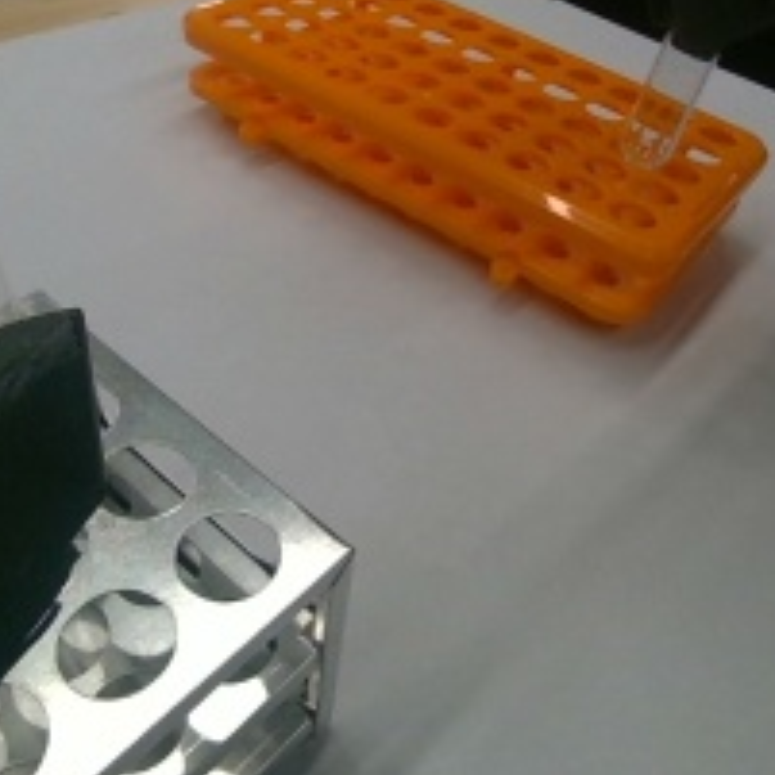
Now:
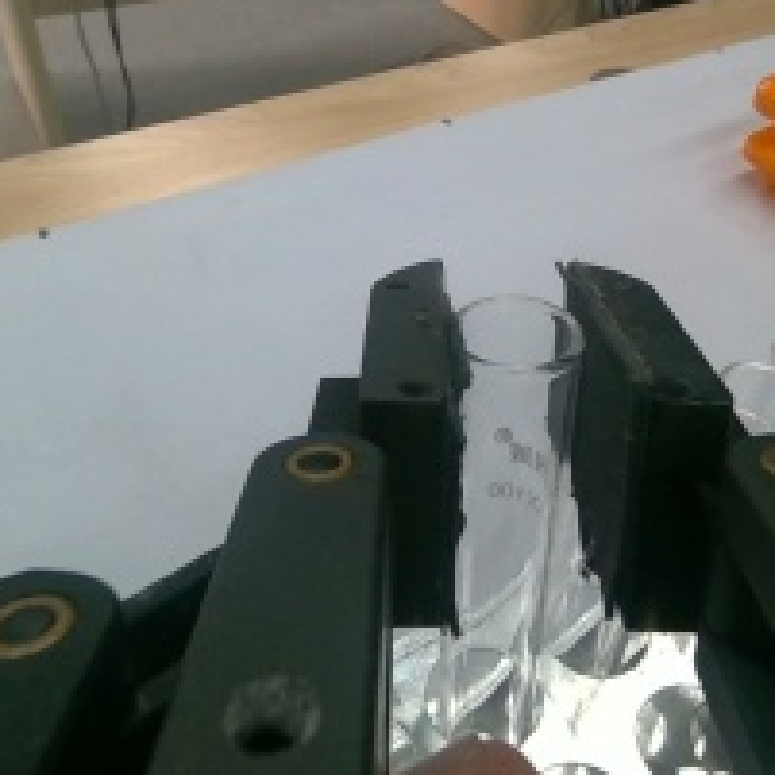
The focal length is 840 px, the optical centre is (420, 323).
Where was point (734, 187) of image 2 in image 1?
[190, 118]
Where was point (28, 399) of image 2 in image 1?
out of view
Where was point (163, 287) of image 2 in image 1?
out of view
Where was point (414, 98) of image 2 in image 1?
out of view
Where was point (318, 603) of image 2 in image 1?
on the gripper
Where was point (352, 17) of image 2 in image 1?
out of view
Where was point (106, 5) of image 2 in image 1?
out of view
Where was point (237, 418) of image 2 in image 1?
out of view
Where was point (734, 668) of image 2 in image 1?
on the gripper
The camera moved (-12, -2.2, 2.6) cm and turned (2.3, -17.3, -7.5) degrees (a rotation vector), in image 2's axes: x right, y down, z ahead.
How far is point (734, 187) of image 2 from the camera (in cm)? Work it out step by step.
Match in image 1: (190, 118)
Lens distortion: small
With the camera's turn undone = (190, 118) rotated by (-2.3, 17.3, 7.5) degrees = (475, 148)
Parallax in x = 475 - 734 = -259 px
Pixels from centre = 475 - 420 = 55 px
Depth = (focal length · move right - pixels from centre · move ahead) / parallax = (840 · (-12) - 55 · 2.6) / (-259) = (-10080 - 143) / (-259) = -10223 / (-259) = 39.5 cm
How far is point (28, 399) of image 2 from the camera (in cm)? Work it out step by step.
Match in image 1: out of view, so can't triangulate
Depth ≈ 27.5 cm
